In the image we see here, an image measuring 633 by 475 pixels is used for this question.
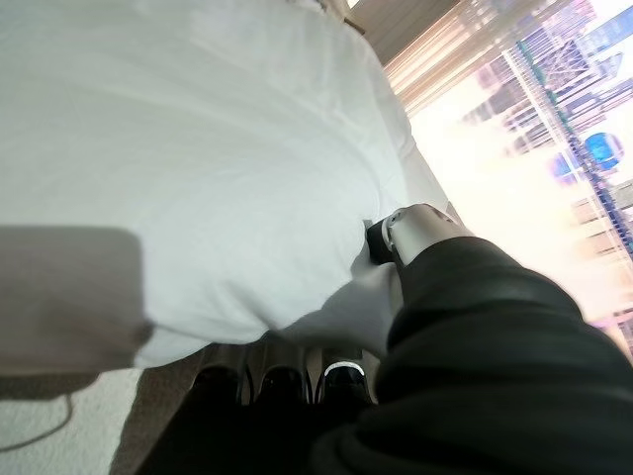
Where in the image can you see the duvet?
(198,168)

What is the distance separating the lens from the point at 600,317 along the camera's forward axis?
2911mm

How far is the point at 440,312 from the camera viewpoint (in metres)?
0.05

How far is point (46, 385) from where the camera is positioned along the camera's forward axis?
0.793ft
